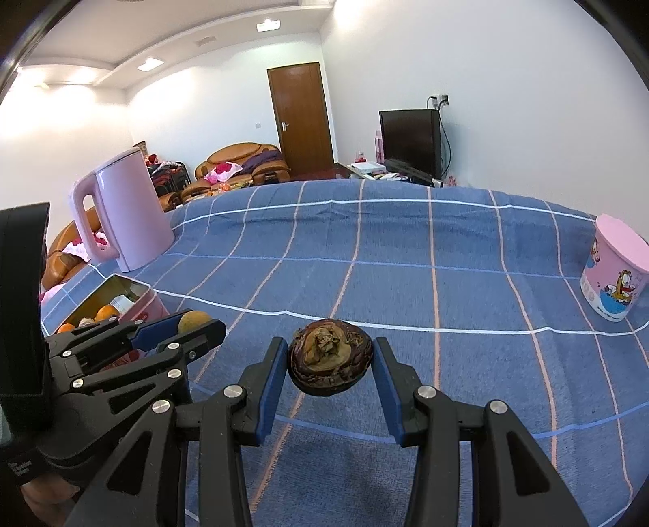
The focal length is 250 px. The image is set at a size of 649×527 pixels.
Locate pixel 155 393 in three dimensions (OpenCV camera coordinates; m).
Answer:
(-0.069, 0.046, 0.075)

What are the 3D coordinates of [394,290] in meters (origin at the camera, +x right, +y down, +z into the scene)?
(0.064, 0.011, 0.230)

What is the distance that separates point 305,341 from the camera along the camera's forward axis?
0.371ft

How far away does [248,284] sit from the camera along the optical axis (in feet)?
0.89

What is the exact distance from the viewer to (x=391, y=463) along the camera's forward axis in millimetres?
109

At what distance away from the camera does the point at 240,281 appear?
0.28m

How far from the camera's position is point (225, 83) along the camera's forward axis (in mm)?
2871

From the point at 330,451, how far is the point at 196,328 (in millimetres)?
111

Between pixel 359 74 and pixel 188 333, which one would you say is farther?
pixel 359 74

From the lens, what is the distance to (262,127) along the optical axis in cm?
347.6

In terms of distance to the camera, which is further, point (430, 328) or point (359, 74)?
point (359, 74)

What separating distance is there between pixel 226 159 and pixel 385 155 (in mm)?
2507

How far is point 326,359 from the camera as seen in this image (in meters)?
0.10

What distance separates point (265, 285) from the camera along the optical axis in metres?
0.27

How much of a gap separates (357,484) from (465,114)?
157.0 cm

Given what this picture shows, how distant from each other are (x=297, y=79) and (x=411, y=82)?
282.1cm

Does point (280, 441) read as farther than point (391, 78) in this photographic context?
No

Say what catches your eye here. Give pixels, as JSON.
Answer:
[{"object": "cup", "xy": [613, 276]}]
